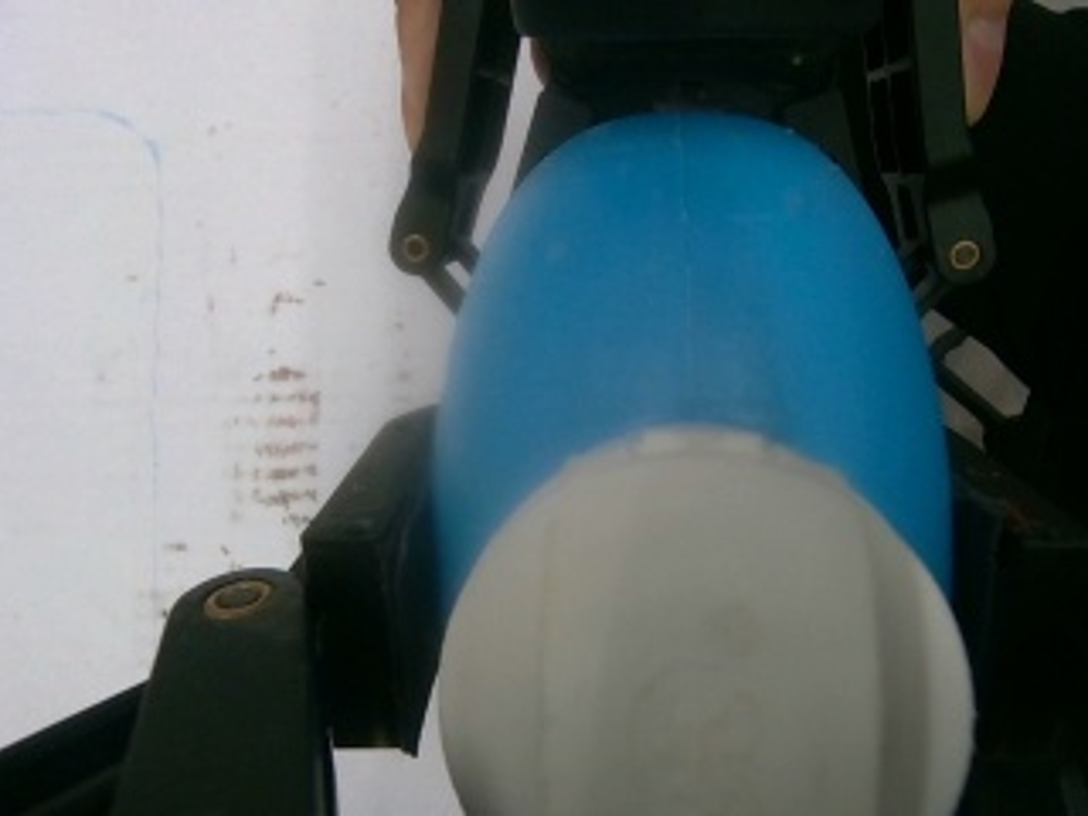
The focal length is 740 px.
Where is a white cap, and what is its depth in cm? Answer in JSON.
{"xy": [702, 664], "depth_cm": 5.1}
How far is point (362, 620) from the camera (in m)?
0.07
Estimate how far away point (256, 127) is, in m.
0.33
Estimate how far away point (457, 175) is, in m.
0.13
